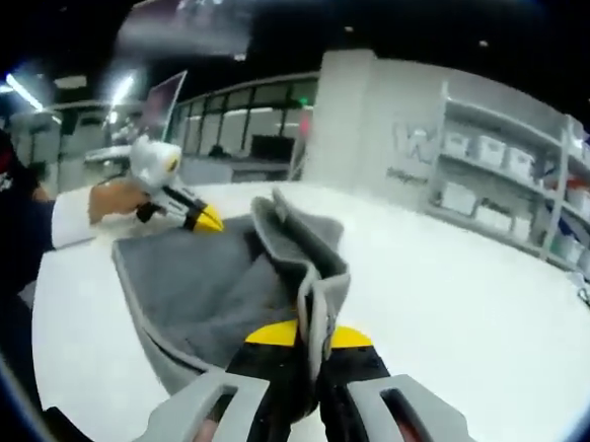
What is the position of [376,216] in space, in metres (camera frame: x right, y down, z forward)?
(0.264, -0.015, 0.665)

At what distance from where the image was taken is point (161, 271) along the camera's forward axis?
204mm

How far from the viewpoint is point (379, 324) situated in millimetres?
190

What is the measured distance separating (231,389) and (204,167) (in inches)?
101.87

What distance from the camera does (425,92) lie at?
1.951 metres

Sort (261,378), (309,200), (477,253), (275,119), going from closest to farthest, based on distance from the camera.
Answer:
(261,378), (477,253), (309,200), (275,119)

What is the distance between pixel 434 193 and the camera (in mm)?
2003

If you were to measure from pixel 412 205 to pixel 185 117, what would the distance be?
6.229 metres

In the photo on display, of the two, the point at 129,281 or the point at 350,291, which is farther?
the point at 350,291

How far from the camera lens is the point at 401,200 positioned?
239.7cm

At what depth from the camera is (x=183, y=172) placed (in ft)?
8.342

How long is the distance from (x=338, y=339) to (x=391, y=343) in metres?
0.122

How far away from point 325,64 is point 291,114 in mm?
1315

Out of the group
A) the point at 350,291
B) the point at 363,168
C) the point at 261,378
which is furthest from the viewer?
the point at 363,168

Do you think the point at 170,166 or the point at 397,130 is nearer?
the point at 170,166

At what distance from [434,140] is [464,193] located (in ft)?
2.555

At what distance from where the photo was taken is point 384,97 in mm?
2255

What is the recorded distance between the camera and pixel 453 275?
1.010 ft

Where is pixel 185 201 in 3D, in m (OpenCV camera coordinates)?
(-0.180, -0.033, 0.320)

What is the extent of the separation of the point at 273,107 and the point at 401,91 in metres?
2.491

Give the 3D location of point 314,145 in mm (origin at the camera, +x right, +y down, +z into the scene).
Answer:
(254, -993, 2703)

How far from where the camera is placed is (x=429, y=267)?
33.5 cm
